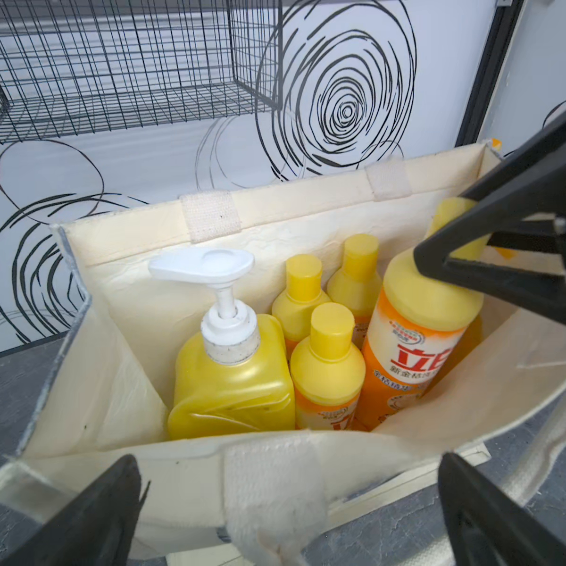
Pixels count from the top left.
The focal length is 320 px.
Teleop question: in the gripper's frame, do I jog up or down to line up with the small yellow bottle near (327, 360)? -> Down
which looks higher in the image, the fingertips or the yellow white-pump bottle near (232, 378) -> The yellow white-pump bottle near (232, 378)
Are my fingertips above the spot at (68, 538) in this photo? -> Yes
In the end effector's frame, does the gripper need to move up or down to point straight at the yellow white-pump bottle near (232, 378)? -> Down
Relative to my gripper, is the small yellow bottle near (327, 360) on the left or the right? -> Right
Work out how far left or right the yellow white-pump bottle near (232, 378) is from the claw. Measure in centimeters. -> Left 3.4 centimeters
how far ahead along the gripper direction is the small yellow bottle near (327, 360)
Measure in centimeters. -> About 10.1 centimeters
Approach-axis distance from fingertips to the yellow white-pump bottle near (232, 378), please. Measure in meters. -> About 0.086 meters
